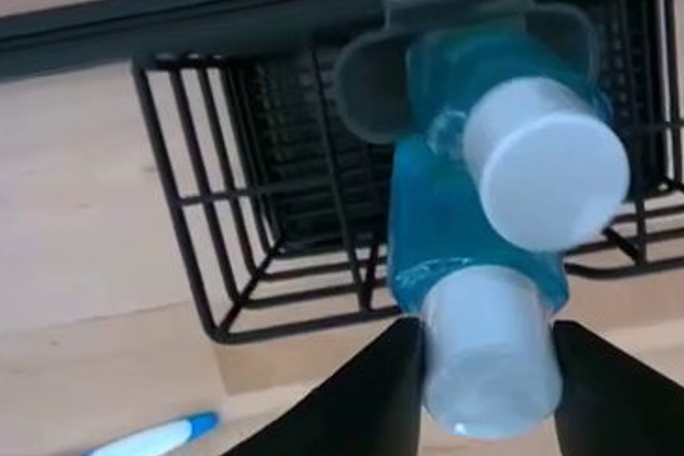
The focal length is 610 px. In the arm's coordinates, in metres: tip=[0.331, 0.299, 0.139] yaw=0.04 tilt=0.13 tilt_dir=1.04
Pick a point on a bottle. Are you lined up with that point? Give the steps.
Bottle: pixel (483, 288)
Spot straight below the gripper: (483, 345)
Gap right in the image: about -0.001 m
Gap up in the image: about 0.013 m
Image right, in the arm's axes = (cos(yaw), sin(yaw)) = (cos(0.04), sin(0.04)) = (0.999, 0.040)
Image up, in the arm's axes = (-sin(yaw), cos(yaw)) = (-0.040, 0.999)
Move = gap right * image right + gap up * image up = -0.001 * (0.999, 0.040) + 0.013 * (-0.040, 0.999) = (-0.002, 0.013) m
Goal = tip + move = (0.331, 0.299) + (-0.002, 0.013) = (0.329, 0.312) m
Length of the move = sqrt((-0.002)^2 + 0.013^2) = 0.013 m
Lined up (within 0.02 m)? 0.013 < 0.02, so yes
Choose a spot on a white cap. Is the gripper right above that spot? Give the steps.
White cap: pixel (544, 156)
Spot straight below the gripper: (483, 345)
Gap right in the image: about 0.005 m
Gap up in the image: about 0.036 m
Image right, in the arm's axes = (cos(yaw), sin(yaw)) = (cos(0.04), sin(0.04)) = (0.999, 0.040)
Image up, in the arm's axes = (-sin(yaw), cos(yaw)) = (-0.040, 0.999)
Move = gap right * image right + gap up * image up = 0.005 * (0.999, 0.040) + 0.036 * (-0.040, 0.999) = (0.004, 0.036) m
Goal = tip + move = (0.331, 0.299) + (0.004, 0.036) = (0.335, 0.335) m
Length of the move = sqrt(0.004^2 + 0.036^2) = 0.036 m
Lined up (within 0.02 m)? 0.036 >= 0.02, so no
